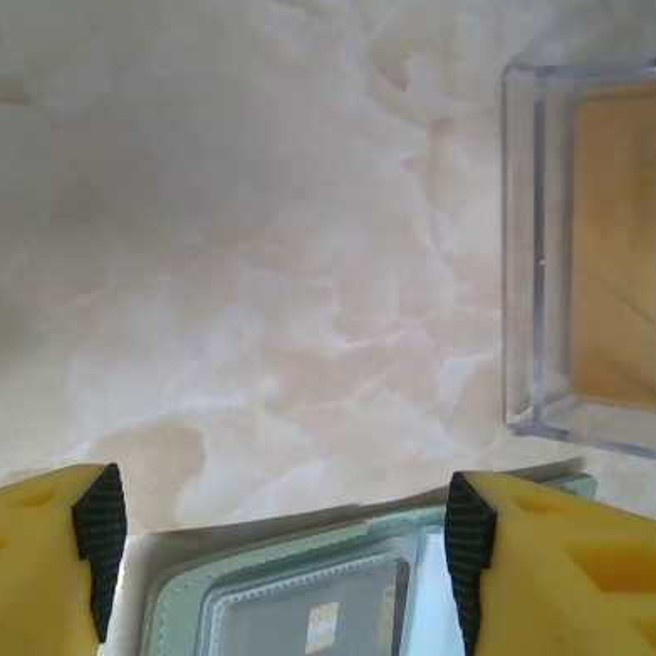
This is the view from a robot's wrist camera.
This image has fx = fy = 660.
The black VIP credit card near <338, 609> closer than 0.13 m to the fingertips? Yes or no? yes
